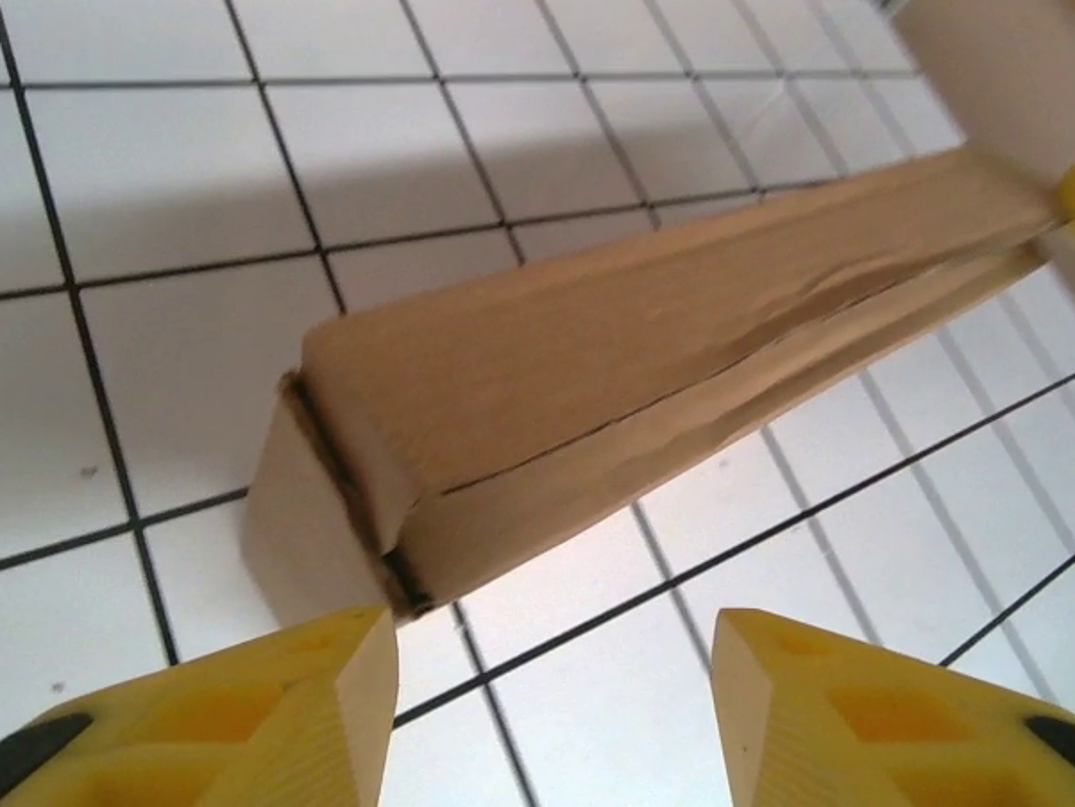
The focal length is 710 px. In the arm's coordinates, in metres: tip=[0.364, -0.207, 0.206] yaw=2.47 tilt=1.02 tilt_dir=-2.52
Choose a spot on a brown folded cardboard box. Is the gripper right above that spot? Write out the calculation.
Brown folded cardboard box: pixel (653, 346)
Going straight down, the gripper lands at: (324, 717)
Error right in the picture ≈ 0.032 m
Error up in the picture ≈ 0.065 m
Picture right, in the arm's axes = (cos(yaw), sin(yaw)) = (cos(2.47), sin(2.47)) = (-0.783, 0.622)
Picture up, in the arm's axes = (-sin(yaw), cos(yaw)) = (-0.622, -0.783)
Move = error right × picture right + error up × picture up = 0.032 × (-0.783, 0.622) + 0.065 × (-0.622, -0.783) = (-0.065, -0.031) m
Target = tip + move = (0.364, -0.207) + (-0.065, -0.031) = (0.299, -0.238) m
Length of the move = √((-0.065)² + (-0.031)²) = 0.072 m
Lined up (within 0.02 m)? 0.072 ≥ 0.02, so no
